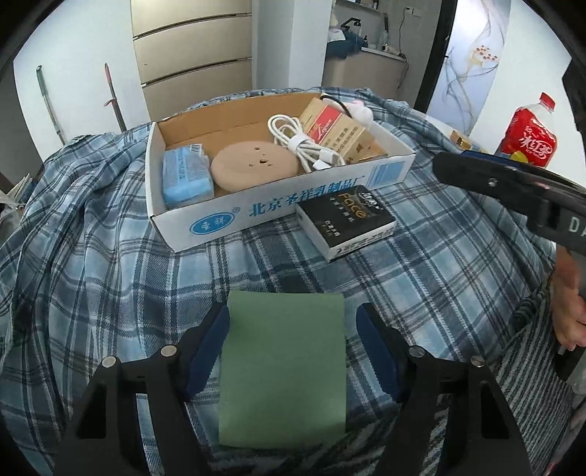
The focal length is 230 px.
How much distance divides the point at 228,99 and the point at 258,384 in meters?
0.356

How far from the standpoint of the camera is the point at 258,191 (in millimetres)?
139

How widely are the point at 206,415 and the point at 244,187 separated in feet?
0.538

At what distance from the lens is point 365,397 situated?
0.106 meters

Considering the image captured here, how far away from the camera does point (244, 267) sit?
14.9 cm

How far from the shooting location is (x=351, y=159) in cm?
19.2

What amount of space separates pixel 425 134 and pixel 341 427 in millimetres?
349

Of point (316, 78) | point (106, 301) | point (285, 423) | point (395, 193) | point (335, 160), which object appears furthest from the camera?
point (316, 78)

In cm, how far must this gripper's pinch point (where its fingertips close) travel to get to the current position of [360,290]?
4.9

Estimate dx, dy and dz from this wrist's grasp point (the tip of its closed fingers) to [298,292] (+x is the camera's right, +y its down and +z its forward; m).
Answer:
(0.004, -0.005, 0.012)

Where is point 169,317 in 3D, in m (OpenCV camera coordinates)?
(-0.081, 0.046, 0.126)

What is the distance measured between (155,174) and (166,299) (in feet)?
0.334

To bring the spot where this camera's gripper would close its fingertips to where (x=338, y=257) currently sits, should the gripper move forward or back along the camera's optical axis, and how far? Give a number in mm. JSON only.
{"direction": "forward", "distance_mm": 30}

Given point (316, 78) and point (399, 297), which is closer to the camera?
point (399, 297)

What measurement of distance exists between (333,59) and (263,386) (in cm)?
156.6

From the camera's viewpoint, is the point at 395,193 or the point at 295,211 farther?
the point at 395,193

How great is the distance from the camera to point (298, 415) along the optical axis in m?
0.094

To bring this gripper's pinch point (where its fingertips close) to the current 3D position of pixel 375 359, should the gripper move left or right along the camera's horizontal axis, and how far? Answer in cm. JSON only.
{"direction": "right", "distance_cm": 3.4}

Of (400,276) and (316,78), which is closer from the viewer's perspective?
(400,276)

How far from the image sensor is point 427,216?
0.195m

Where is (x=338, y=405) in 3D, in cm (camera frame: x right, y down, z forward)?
(2.4, 8.5, 9.7)

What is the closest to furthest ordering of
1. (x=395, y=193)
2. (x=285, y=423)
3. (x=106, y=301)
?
(x=285, y=423) < (x=106, y=301) < (x=395, y=193)

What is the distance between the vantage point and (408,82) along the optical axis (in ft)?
4.405

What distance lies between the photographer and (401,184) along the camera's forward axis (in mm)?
221

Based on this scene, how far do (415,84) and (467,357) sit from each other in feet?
6.927

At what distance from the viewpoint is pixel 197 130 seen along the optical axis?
240 mm

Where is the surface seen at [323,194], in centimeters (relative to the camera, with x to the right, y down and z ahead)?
(2.4, -4.2, 17.4)
